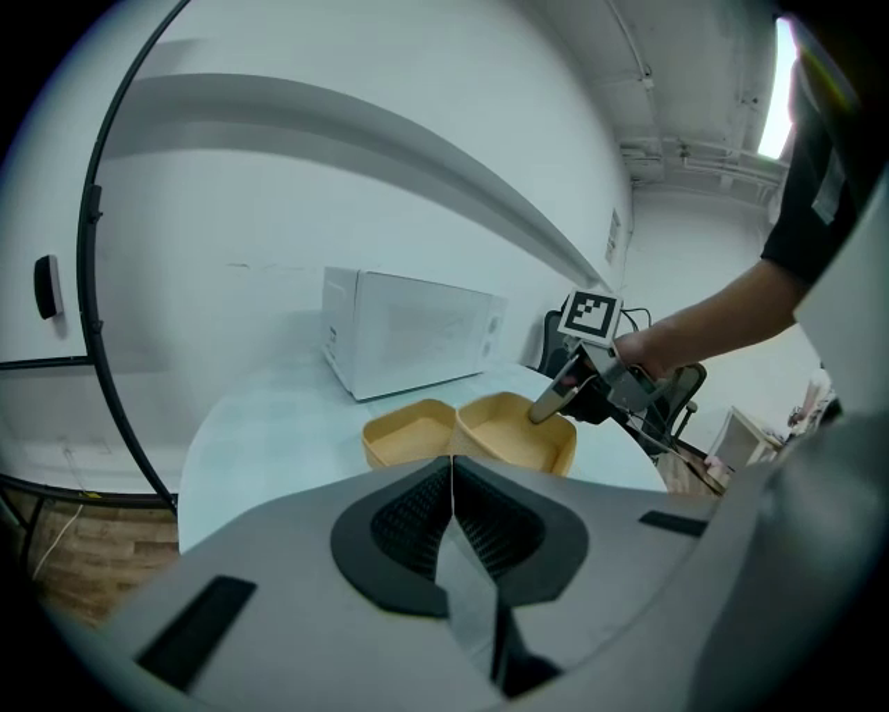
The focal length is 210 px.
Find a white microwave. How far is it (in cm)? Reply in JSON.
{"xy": [393, 334], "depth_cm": 39.1}
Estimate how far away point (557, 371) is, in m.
1.363
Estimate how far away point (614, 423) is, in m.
0.516
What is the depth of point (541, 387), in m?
0.680
